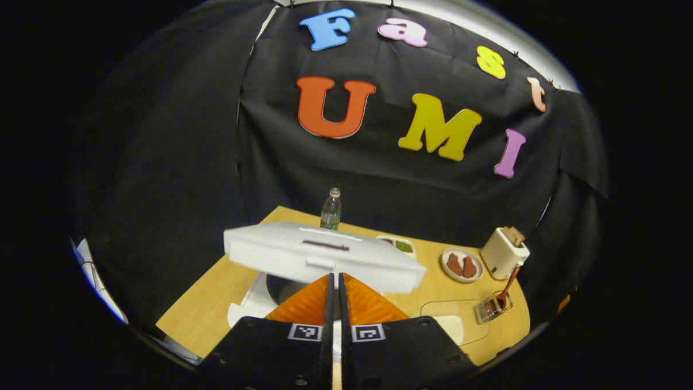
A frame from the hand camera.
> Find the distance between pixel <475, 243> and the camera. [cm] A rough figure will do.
81
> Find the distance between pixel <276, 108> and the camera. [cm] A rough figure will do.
63
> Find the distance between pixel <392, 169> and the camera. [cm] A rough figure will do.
73
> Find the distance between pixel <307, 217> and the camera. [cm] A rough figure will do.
72
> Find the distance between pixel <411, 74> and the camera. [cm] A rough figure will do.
53
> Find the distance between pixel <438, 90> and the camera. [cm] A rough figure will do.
54
